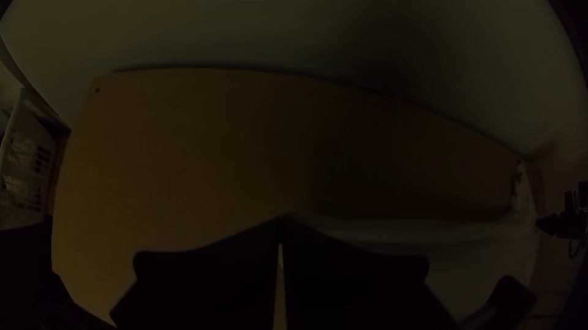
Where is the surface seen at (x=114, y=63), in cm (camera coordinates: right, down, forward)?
(-23.2, -14.6, 20.0)

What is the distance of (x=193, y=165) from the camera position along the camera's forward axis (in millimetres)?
170

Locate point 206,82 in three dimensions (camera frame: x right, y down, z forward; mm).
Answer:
(-76, -86, 194)

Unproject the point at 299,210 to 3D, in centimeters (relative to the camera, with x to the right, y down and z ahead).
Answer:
(1.5, 3.5, 16.8)

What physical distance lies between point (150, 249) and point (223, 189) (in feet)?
0.276

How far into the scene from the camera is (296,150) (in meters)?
0.183

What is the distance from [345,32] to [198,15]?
14.6 cm

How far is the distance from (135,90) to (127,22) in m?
0.085

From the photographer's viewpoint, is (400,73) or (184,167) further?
(400,73)

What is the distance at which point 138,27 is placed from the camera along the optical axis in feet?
0.512

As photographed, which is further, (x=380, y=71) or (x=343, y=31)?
(x=380, y=71)

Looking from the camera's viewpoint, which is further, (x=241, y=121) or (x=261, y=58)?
(x=261, y=58)

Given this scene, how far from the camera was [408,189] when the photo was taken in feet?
0.600

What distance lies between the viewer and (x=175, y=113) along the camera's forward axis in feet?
0.594

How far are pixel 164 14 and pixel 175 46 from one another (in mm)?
49

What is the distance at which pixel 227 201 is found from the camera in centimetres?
16.4

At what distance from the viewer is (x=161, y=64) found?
0.211 metres

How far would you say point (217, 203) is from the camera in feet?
0.535

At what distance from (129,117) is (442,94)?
392mm

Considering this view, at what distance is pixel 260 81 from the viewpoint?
20.0cm

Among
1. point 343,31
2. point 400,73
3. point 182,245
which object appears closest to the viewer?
point 182,245

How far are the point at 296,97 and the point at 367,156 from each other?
0.089m

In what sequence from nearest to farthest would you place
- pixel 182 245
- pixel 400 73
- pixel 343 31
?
pixel 182 245 < pixel 343 31 < pixel 400 73
